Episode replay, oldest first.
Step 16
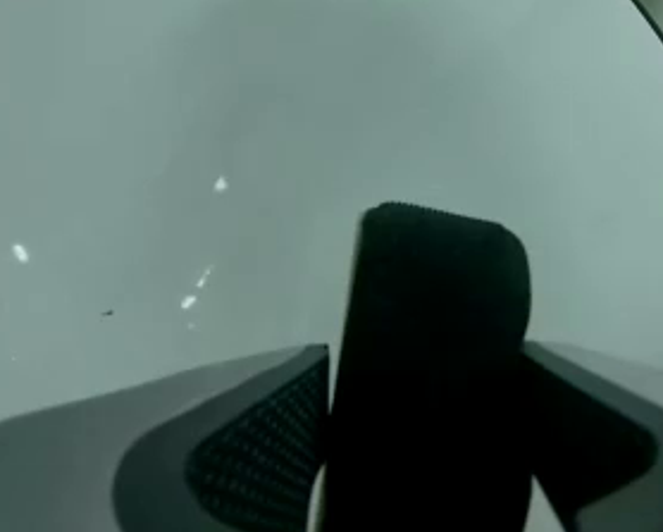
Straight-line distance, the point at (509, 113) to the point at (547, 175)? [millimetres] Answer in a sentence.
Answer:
The 3D distance between the point at (509, 113) and the point at (547, 175) comes to 51 mm.
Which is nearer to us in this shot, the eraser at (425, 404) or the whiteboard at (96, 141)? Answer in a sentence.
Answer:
Comparing how far the eraser at (425, 404) and the whiteboard at (96, 141) are from the camera, the nearer is the eraser.
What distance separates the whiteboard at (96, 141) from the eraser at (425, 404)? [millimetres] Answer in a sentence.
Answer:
The whiteboard at (96, 141) and the eraser at (425, 404) are 182 mm apart.
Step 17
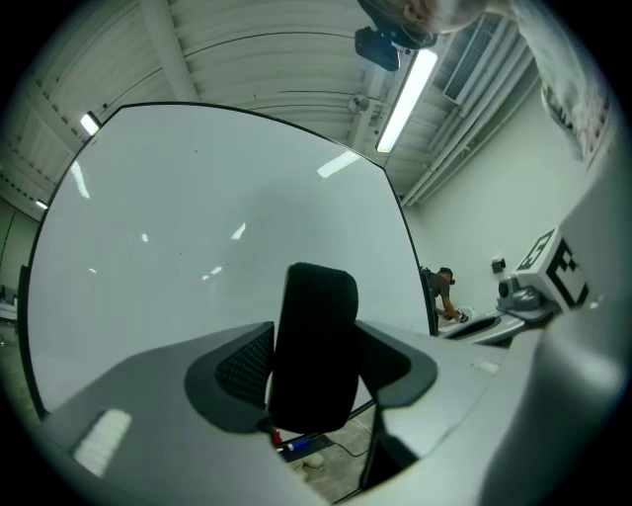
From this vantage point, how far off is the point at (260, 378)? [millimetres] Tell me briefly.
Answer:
The point at (260, 378) sits 67 mm from the camera.
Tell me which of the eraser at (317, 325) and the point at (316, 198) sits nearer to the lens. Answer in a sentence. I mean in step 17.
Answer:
In the comparison between the eraser at (317, 325) and the point at (316, 198), the closer to the camera is the eraser at (317, 325).
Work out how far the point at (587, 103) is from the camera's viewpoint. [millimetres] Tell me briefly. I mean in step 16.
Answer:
The depth of the point at (587, 103) is 222 mm.
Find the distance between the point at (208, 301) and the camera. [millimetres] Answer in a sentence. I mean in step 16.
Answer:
The picture puts the point at (208, 301) at a depth of 161 mm.
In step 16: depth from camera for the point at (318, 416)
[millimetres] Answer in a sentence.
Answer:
The distance between the lens and the point at (318, 416) is 114 mm.
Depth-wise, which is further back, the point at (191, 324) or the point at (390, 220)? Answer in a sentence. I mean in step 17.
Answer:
Of the point at (191, 324) and the point at (390, 220), the one farther from the camera is the point at (390, 220).
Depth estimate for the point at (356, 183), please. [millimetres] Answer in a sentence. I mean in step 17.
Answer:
The camera is separated from the point at (356, 183) by 458 mm.
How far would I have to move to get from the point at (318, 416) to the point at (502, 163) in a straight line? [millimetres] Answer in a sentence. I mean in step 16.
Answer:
A straight line from the point at (318, 416) to the point at (502, 163) would be 174 mm long.
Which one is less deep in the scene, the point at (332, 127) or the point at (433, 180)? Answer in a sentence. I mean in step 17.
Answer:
Looking at the point at (332, 127) and the point at (433, 180), what sits nearer the lens is the point at (332, 127).
